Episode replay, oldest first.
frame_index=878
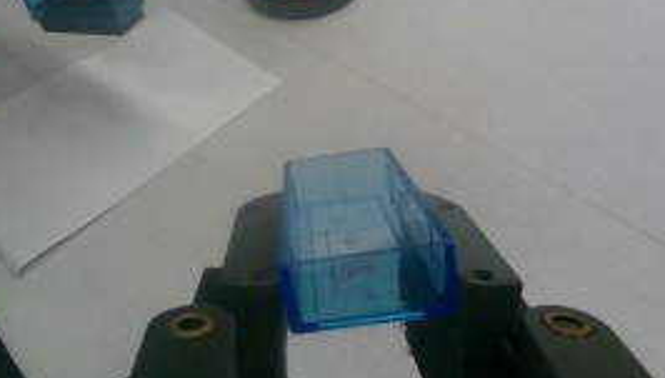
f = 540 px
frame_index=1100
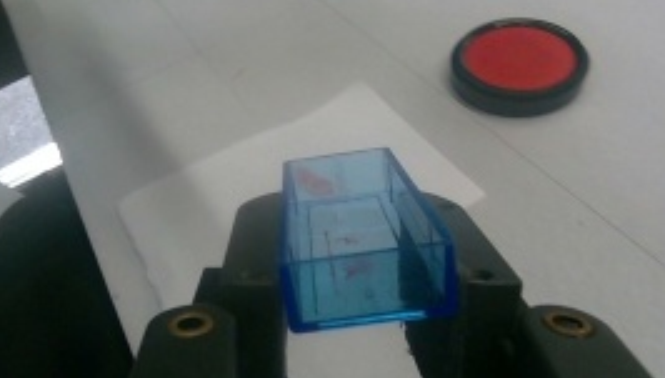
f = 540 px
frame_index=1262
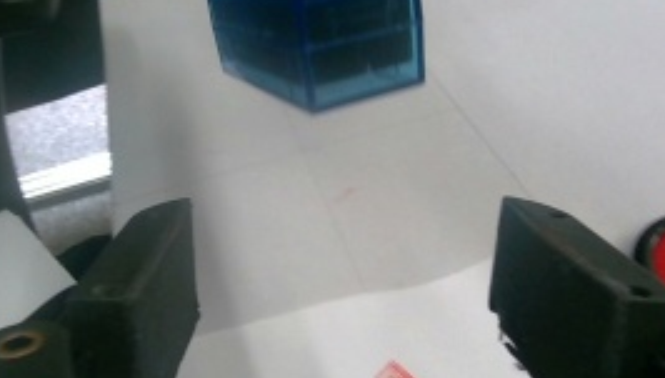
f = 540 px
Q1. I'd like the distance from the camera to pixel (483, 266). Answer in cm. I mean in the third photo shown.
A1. I'd say 23.6 cm.

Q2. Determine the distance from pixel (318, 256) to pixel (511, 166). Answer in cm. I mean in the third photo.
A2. Looks like 10.8 cm.

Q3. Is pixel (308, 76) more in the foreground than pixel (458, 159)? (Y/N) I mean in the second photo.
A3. N

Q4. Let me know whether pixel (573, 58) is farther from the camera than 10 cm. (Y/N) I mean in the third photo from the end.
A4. Y

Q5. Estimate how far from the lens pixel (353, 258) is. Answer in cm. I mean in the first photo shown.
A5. 8.2 cm, roughly.

